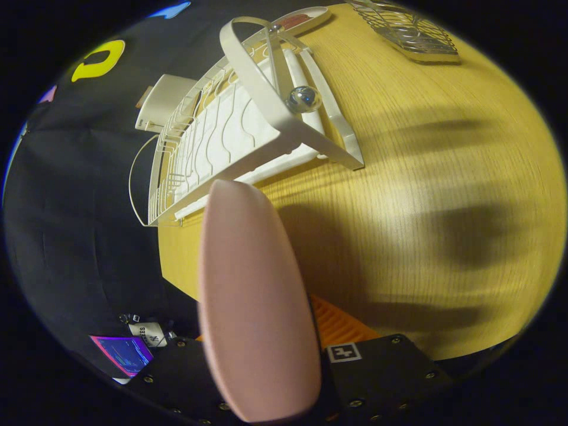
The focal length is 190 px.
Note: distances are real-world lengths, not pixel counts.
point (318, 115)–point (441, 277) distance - 7.3 inches
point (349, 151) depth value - 5.6 inches
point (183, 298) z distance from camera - 34.1 inches
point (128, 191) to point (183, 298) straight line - 28.2 inches
